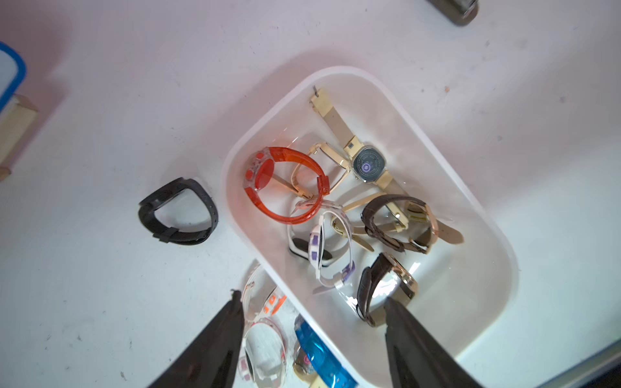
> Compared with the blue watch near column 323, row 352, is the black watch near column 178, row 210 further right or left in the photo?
left
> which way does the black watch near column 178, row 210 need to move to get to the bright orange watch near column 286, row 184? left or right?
right
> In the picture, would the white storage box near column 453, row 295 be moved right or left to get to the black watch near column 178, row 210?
left
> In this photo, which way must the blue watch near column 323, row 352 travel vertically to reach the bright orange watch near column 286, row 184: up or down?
up
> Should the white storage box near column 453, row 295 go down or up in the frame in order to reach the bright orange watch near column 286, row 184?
up
